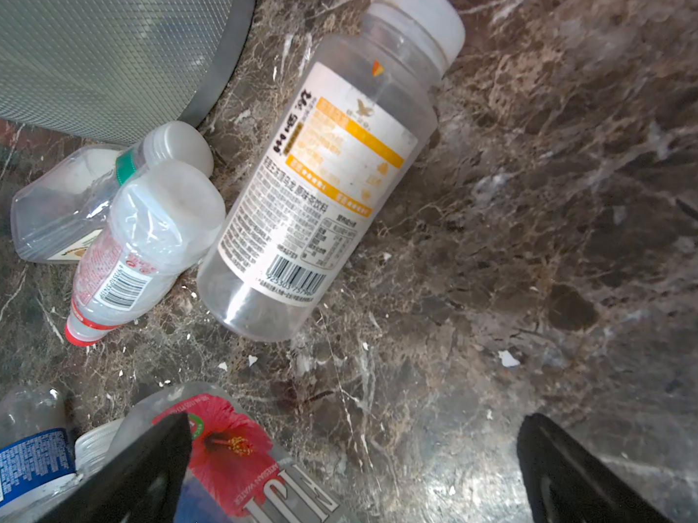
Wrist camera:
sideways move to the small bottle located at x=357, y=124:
Right: 0.004 meters
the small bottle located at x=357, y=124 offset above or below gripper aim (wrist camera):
Up: 0.070 meters
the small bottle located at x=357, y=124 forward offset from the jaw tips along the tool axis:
0.062 meters
